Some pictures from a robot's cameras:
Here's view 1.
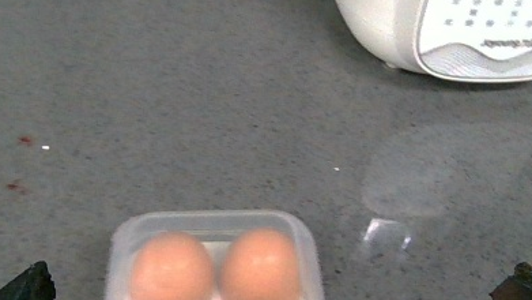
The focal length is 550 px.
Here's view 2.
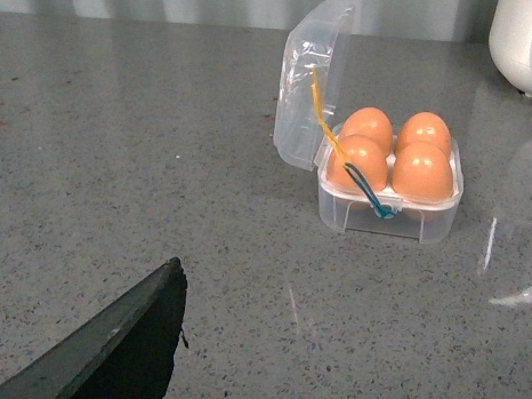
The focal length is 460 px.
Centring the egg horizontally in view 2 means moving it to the left.
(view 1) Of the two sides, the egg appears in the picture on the left.
